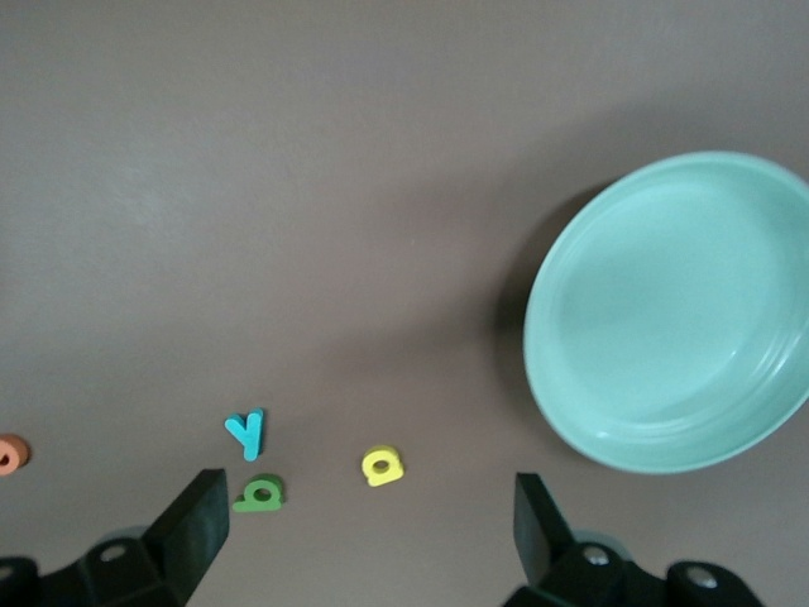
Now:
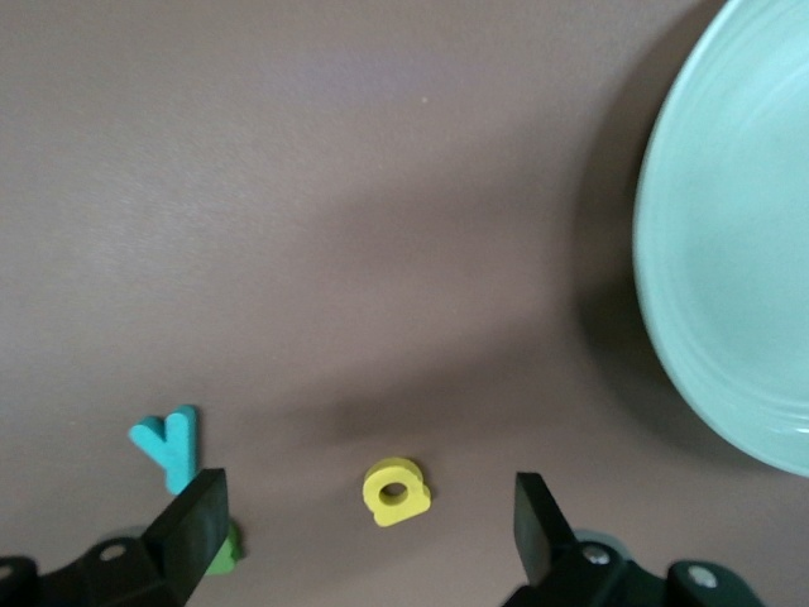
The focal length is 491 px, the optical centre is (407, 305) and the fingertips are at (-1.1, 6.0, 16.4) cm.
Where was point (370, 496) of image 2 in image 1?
[366, 467]
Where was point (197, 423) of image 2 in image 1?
[265, 419]
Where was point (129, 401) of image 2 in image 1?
[225, 403]
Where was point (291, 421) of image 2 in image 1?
[321, 419]
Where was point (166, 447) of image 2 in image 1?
[246, 432]
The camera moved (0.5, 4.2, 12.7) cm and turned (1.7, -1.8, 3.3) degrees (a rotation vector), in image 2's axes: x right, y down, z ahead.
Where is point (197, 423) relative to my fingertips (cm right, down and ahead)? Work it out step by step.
Same point in image 1: (265, 419)
Lens distortion: small
With the camera's turn undone = (265, 419) rotated by (-1.7, 1.8, -3.3) degrees = (288, 441)
Disparity in x = 288 - 197 = 91 px
Pixels from centre = 288 - 407 = -119 px
Depth = (focal length * move right - pixels from centre * move ahead) / disparity = (491 * 0.5 - (-119) * 12.7) / 91 = (245.5 - (-1511.3)) / 91 = 1756.8 / 91 = 19.3 cm
Right of the camera = (x - centre x) * depth / focal length = (197 - 407) * 19.3 / 491 = -8.3 cm
Down from the camera = (y - centre y) * depth / focal length = (423 - 305) * 19.3 / 491 = 4.6 cm
From the fingertips = (right, down, depth) - fingertips = (-8.3, 4.6, 19.3) - (-1.1, 6.0, 16.4) = (-7.2, -1.4, 2.9) cm
Is that point where the fingertips would close? no
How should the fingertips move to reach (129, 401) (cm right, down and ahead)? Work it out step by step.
Same point in image 1: (225, 403)
Lens distortion: small
With the camera's turn undone = (225, 403) rotated by (-1.7, 1.8, -3.3) degrees = (248, 427)
Disparity in x = 248 - 129 = 119 px
Pixels from centre = 248 - 407 = -159 px
Depth = (focal length * move right - pixels from centre * move ahead) / disparity = (491 * 0.5 - (-159) * 12.7) / 119 = (245.5 - (-2019.3)) / 119 = 2264.8 / 119 = 19.0 cm
Right of the camera = (x - centre x) * depth / focal length = (129 - 407) * 19.0 / 491 = -10.8 cm
Down from the camera = (y - centre y) * depth / focal length = (401 - 305) * 19.0 / 491 = 3.7 cm
From the fingertips = (right, down, depth) - fingertips = (-10.8, 3.7, 19.0) - (-1.1, 6.0, 16.4) = (-9.7, -2.3, 2.6) cm
Is that point where the fingertips would close? no
